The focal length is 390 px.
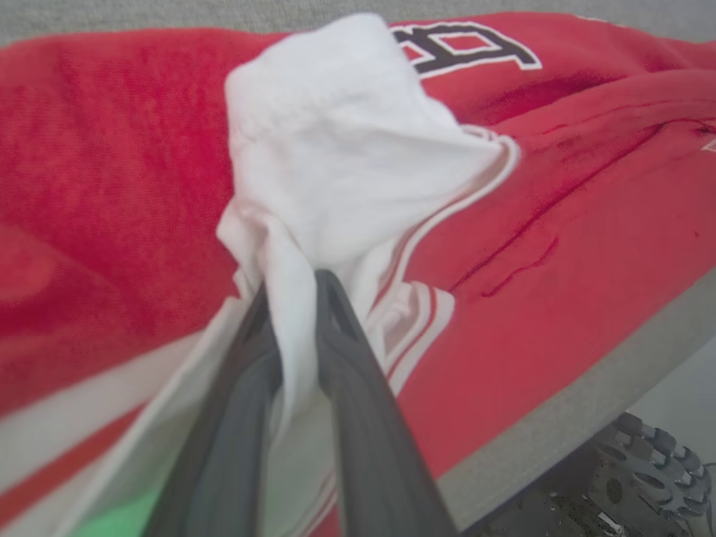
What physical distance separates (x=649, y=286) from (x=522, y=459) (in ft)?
0.344

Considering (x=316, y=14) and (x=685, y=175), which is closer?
(x=316, y=14)

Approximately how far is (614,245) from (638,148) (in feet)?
0.168

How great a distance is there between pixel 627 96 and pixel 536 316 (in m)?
0.109

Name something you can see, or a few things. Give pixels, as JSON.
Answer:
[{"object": "bunched white sleeve", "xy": [333, 156]}, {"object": "wheel", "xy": [654, 471]}]

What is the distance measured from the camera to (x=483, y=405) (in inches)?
6.09

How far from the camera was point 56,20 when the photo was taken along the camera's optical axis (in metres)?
0.099

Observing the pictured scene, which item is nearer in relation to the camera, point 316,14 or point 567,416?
point 316,14

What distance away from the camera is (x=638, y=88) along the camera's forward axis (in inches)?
7.24

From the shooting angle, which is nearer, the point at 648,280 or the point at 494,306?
the point at 494,306

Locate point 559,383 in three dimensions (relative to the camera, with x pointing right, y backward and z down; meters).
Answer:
(0.084, -0.173, 0.049)

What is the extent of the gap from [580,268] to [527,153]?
0.205ft

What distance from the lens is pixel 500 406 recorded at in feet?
0.520

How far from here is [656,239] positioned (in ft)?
0.659

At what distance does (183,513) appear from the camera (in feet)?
0.164

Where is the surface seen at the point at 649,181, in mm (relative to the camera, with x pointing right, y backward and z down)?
(143, -200, -43)

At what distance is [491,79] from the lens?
0.464ft

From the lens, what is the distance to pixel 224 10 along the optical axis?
122mm
